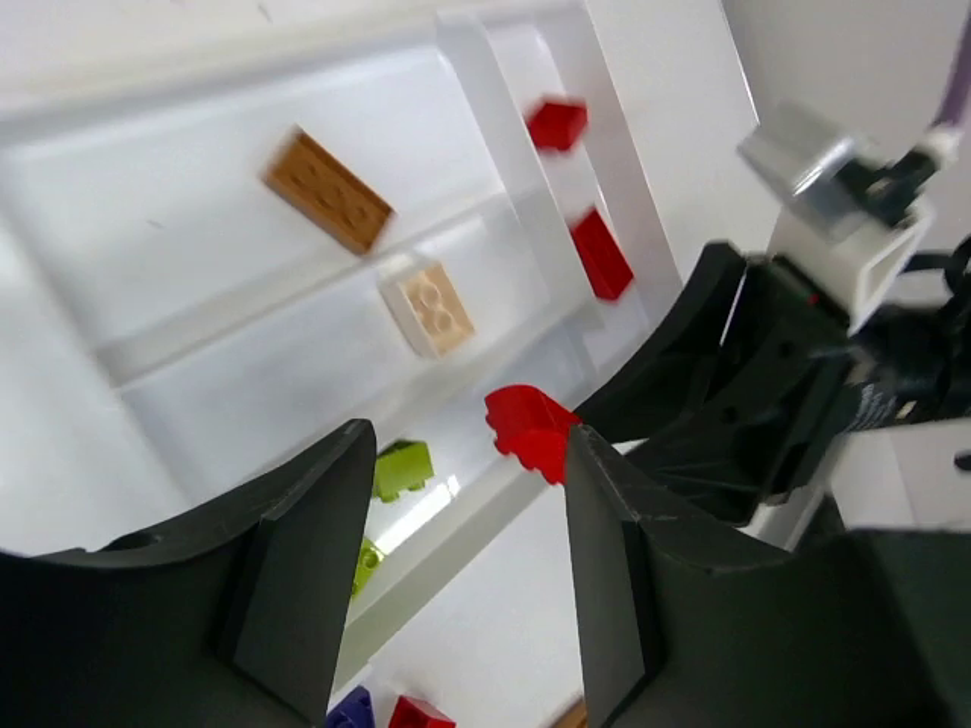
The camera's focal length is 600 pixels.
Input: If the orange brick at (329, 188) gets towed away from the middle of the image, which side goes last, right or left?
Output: right
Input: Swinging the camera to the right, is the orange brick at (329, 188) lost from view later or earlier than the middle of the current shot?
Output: earlier
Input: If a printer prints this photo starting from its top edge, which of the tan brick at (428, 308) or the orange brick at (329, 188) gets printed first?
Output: the orange brick
